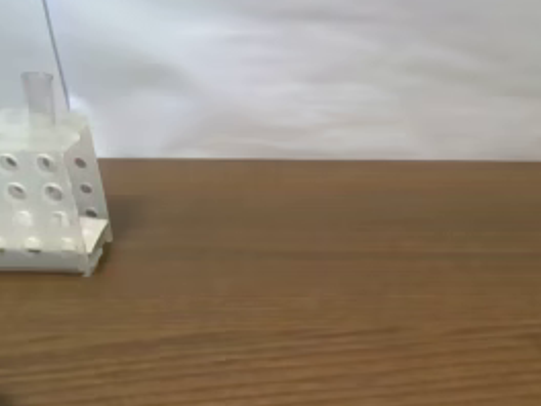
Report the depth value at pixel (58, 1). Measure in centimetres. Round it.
~60 centimetres

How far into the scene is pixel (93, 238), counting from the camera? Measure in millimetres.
~488 millimetres

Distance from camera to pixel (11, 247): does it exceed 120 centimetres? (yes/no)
No

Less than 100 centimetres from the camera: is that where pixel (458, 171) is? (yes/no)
Yes

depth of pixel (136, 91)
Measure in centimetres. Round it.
~63 centimetres

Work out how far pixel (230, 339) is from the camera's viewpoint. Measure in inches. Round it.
~16 inches

